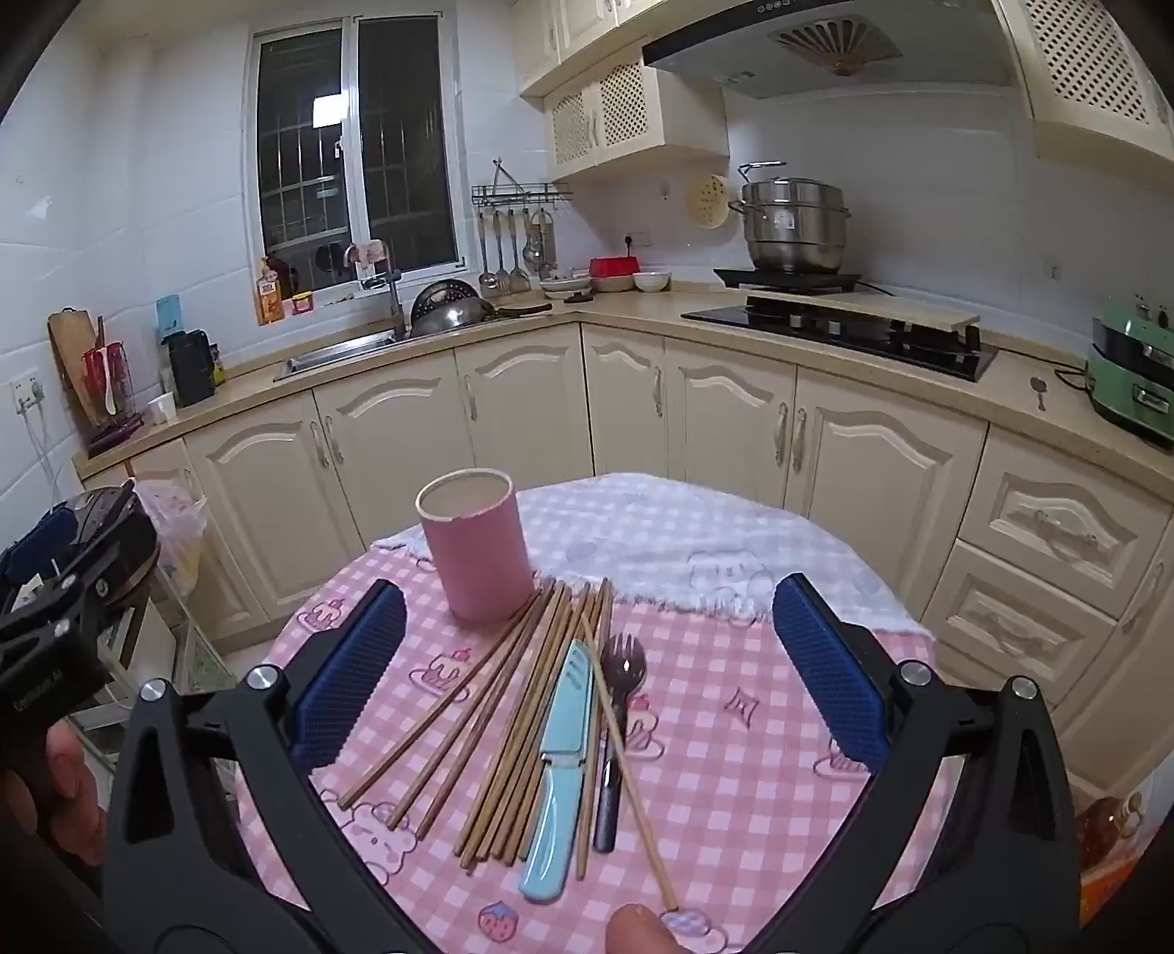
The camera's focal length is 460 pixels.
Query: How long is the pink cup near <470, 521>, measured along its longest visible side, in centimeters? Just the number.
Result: 13.3
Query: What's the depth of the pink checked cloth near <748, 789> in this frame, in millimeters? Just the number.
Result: 202
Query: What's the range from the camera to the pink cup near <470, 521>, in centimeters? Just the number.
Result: 31.6
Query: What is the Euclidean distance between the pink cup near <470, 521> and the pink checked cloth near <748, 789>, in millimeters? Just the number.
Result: 261
